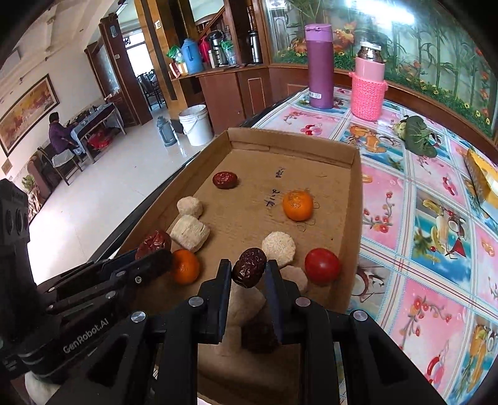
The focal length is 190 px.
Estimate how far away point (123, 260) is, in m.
0.138
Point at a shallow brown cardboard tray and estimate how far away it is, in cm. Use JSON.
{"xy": [348, 155], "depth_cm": 22.2}
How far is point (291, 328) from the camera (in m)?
0.067
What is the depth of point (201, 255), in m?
0.188
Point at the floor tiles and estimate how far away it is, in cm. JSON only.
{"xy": [103, 199], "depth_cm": 165.0}
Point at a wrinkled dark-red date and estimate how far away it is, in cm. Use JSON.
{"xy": [249, 270], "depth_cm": 11.3}
